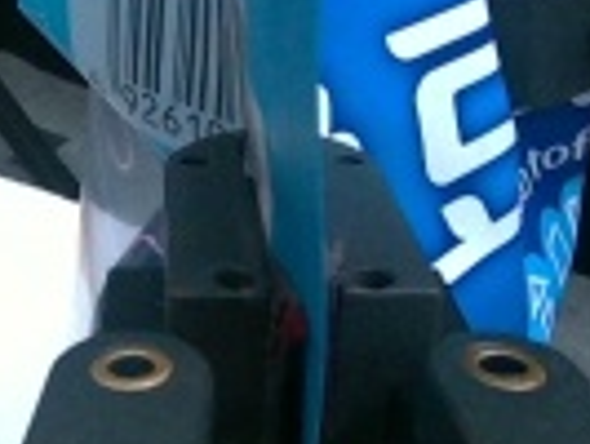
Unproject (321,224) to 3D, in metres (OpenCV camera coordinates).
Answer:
(0.002, 0.000, 0.080)

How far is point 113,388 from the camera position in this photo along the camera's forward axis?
6.9 centimetres

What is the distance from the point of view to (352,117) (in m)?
0.138

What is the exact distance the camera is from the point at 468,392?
0.073 metres

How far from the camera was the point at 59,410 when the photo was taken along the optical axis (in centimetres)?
6.6

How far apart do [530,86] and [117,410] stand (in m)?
0.109

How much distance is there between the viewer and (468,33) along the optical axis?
14.1 centimetres

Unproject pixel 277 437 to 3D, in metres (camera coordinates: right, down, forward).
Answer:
(-0.002, 0.019, 0.087)

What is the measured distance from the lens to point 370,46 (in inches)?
5.35

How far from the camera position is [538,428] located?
0.069 m

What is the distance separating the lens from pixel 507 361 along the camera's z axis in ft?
0.255

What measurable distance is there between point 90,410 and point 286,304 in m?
0.025

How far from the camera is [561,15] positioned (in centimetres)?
15.1

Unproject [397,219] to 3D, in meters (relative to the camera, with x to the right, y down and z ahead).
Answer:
(0.009, 0.000, 0.094)
